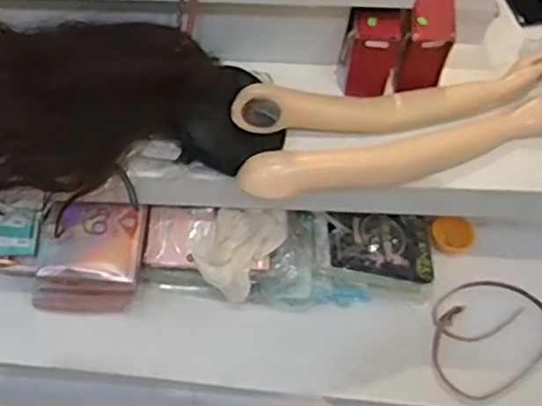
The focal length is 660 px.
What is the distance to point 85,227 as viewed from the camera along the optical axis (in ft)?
4.058

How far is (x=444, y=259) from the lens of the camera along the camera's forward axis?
1421mm

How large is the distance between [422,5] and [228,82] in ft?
1.237

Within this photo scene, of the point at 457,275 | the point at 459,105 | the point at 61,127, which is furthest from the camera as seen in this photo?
the point at 457,275

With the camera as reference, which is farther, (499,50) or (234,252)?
(499,50)

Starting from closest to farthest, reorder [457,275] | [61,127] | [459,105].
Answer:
[61,127] → [459,105] → [457,275]

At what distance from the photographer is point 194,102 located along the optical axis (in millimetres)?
1156

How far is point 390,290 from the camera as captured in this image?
53.89 inches

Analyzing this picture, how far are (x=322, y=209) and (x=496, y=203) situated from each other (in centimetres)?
31.5

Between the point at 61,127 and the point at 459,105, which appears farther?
the point at 459,105

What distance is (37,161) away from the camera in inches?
44.90

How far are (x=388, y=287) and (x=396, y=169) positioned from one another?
272mm

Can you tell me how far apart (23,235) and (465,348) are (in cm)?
87.7

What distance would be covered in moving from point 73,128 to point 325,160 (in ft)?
1.496

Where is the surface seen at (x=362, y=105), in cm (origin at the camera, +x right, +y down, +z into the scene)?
(16.7, -18.2, 124.9)

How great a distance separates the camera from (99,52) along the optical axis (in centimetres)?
109.5

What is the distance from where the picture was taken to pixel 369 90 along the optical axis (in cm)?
136.6

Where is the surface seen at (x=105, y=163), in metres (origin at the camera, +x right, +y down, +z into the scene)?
(-0.303, -0.071, 1.170)

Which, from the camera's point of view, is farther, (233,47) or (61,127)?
(233,47)

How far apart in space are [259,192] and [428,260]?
43.7 centimetres

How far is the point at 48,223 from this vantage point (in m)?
1.222

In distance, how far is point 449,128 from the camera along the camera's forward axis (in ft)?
3.939

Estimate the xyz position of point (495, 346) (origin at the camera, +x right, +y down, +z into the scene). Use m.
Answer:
(0.427, 0.275, 1.358)
